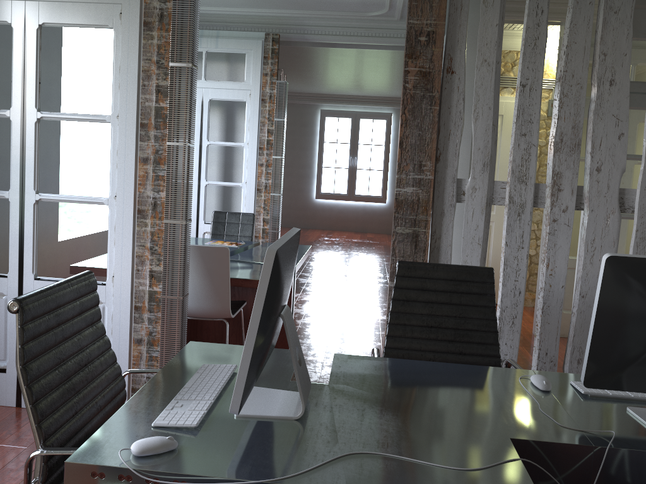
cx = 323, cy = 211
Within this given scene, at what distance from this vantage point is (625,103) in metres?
2.62

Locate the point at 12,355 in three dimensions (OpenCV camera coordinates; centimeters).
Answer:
(-169, 79, 304)

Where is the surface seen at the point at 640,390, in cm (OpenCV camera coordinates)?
(93, 53, 164)

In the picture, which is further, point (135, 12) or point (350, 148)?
point (350, 148)

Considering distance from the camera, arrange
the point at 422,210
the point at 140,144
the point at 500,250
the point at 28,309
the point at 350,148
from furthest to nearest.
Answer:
the point at 350,148 > the point at 500,250 > the point at 140,144 > the point at 422,210 > the point at 28,309

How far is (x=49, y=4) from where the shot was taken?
2881 mm

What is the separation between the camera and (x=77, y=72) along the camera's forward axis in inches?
115

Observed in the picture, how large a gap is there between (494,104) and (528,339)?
9.75 ft

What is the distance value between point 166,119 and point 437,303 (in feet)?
5.31

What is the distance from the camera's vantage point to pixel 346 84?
10604 millimetres

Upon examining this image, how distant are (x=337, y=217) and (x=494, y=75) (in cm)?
994

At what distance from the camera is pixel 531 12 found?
103 inches

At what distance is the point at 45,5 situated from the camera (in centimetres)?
288

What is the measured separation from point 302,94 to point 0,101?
31.5 ft

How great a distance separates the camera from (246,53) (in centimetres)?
592

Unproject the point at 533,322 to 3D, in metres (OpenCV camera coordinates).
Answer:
(2.08, 1.11, 5.53)

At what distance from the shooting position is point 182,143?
2829 millimetres

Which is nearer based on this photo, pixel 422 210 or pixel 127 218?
pixel 422 210

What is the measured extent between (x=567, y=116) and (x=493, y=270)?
86cm

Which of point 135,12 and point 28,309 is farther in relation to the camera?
point 135,12

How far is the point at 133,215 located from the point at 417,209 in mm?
1466

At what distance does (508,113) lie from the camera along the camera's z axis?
237 inches

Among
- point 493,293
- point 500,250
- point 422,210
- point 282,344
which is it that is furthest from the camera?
point 500,250
